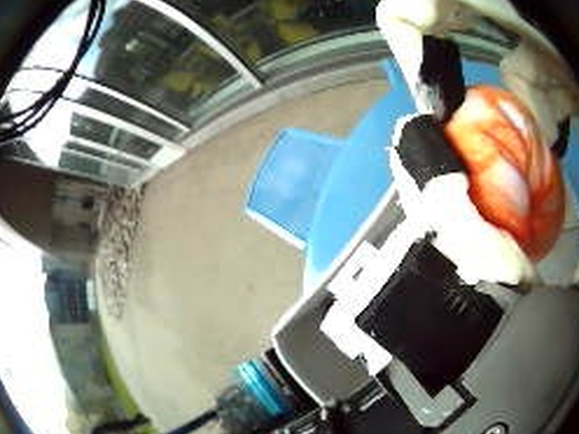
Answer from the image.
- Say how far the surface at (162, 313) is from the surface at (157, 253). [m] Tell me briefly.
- roughly 0.94 m
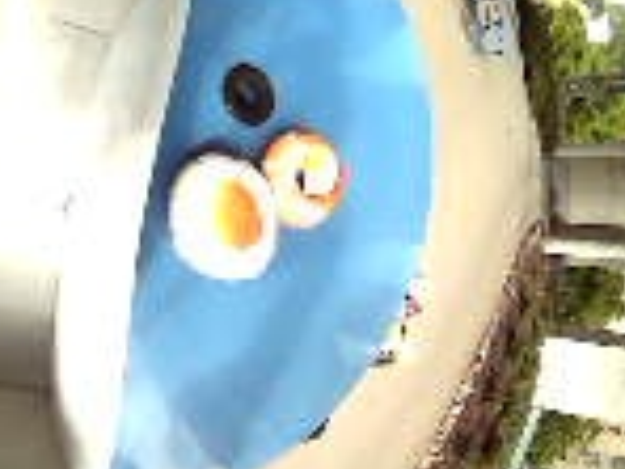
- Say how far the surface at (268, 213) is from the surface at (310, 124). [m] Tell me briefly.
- roughly 0.18 m
